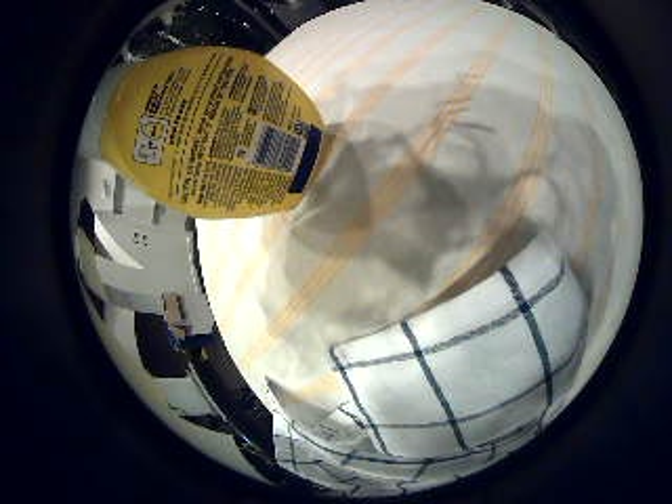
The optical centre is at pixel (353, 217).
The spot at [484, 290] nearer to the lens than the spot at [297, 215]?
Yes
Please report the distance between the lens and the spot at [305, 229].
116 mm
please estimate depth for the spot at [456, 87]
91 mm
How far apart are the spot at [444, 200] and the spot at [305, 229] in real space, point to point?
97 mm
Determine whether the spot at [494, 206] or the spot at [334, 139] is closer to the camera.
The spot at [494, 206]
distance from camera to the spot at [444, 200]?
81 mm
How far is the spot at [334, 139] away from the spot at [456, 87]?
112 mm
